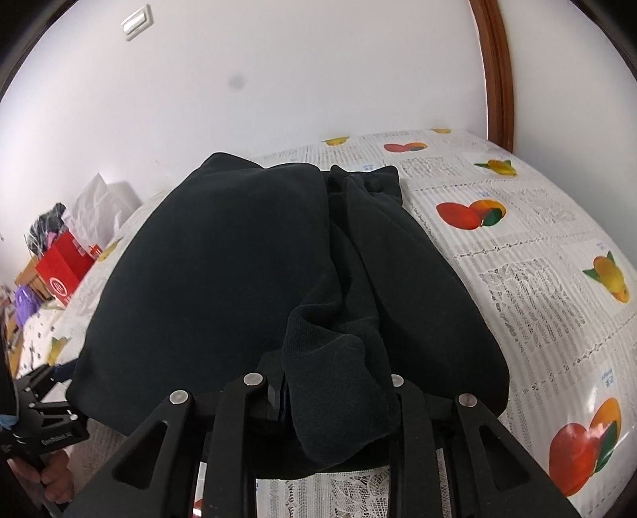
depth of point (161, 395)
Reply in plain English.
The depth is 10.2 cm.

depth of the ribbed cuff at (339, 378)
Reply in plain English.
The depth is 7.3 cm.

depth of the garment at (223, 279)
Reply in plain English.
The depth is 14.0 cm.

